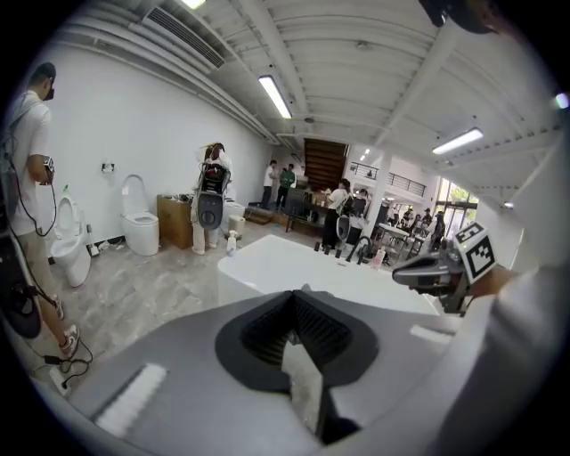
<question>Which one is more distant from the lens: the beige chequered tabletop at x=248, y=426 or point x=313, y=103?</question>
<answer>no beige chequered tabletop visible</answer>
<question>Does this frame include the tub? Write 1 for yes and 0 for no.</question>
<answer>1</answer>
